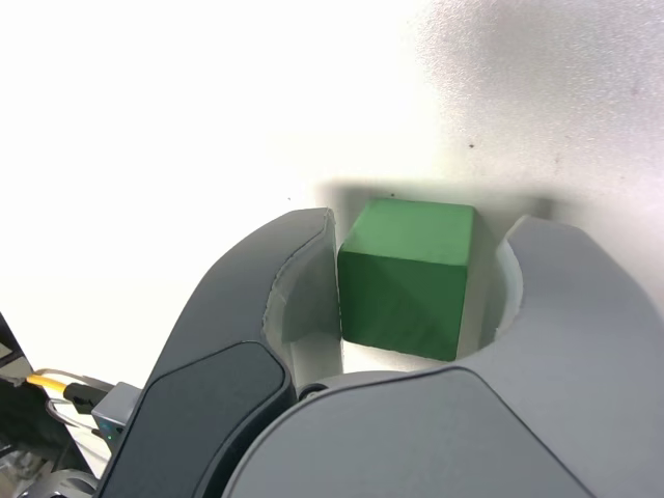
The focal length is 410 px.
1. Can you tell how far the spot at pixel (271, 244) is from the camera?
Its depth is about 100 millimetres.
2. Give an estimate of the distance between the solid green cube at (405, 285) and the spot at pixel (398, 295).
Close to 4 millimetres.
3. In three-dimensional space, how far apart are the spot at pixel (126, 319) and the spot at pixel (490, 119)?
Approximately 245 millimetres.
4. Let me know the depth of the spot at pixel (398, 295).
Around 118 millimetres.
5. What's farther from the viewpoint: the solid green cube at (405, 285) or the spot at pixel (58, 198)?
My answer is the spot at pixel (58, 198).
6. Looking at this photo, what's the depth of the spot at pixel (126, 319)?
It's about 265 millimetres away.
7. depth of the spot at pixel (400, 338)
Depth: 124 millimetres.
